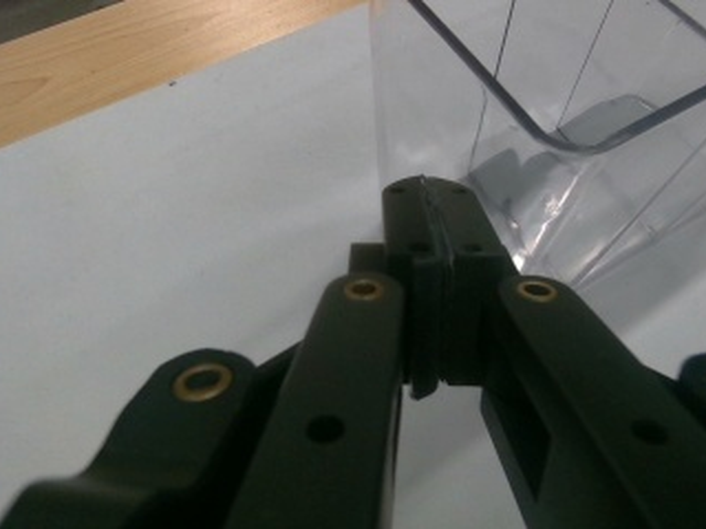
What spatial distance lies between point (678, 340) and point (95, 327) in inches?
7.50

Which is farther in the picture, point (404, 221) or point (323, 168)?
point (323, 168)

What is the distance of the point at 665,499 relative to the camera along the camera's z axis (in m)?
0.04

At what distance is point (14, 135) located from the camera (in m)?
0.23

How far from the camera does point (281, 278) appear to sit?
0.17 m

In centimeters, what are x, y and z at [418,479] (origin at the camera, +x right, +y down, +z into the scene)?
(1.9, 6.2, 13.6)

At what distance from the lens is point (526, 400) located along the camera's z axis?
73 mm

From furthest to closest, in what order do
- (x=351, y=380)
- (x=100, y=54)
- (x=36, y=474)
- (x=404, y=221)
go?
1. (x=100, y=54)
2. (x=36, y=474)
3. (x=404, y=221)
4. (x=351, y=380)

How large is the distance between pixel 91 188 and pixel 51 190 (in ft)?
0.05

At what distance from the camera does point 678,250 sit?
160mm

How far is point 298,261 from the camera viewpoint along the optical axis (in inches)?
6.68

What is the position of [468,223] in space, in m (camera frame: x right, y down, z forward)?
(0.024, -0.008, 0.098)

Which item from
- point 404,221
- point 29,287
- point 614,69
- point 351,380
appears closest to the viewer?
point 351,380

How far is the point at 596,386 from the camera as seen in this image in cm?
5.8

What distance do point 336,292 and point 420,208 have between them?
0.111 feet

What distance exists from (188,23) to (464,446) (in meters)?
0.25

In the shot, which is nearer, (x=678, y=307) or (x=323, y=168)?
(x=678, y=307)

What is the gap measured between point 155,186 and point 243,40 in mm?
108

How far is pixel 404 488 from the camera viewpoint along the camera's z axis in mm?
135

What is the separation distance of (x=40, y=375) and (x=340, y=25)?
0.19m

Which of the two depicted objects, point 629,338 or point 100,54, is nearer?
point 629,338

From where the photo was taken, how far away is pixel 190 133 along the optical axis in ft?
0.66

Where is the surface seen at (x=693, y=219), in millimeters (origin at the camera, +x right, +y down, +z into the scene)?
(124, -17, 164)
